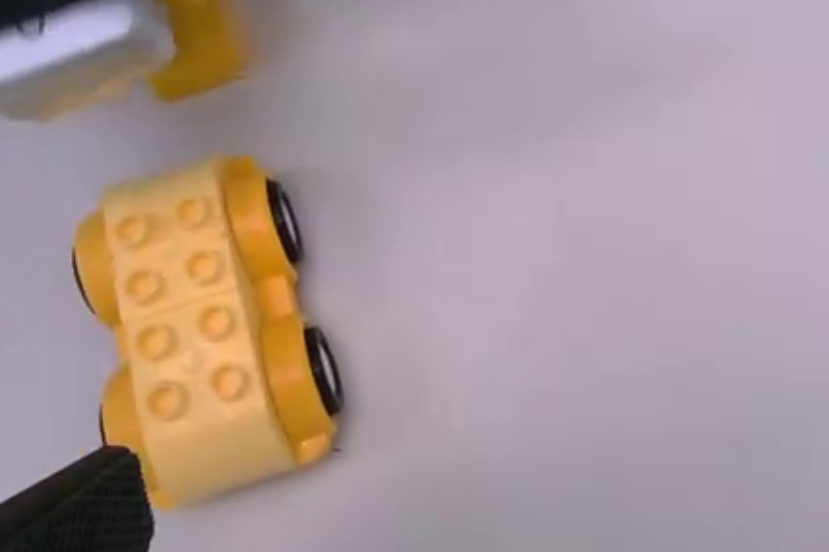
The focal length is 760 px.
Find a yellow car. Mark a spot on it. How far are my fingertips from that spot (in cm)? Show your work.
Where the fingertips would meet: pixel (509, 486), depth ≈ 9.5 cm
Yellow car: pixel (223, 394), depth ≈ 19.0 cm
Forward = object depth − fingertip depth = 19.0 − 9.5 = 9.5 cm
Right of the fingertips ≈ -7.1 cm
Down from the fingertips ≈ 1.2 cm
Straight-line distance = √(forward² + right² + down²) = √(9.5² + (-7.1)² + 1.2²) = 11.9 cm
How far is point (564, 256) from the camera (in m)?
0.25
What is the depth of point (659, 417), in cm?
23.5
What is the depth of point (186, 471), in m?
0.19
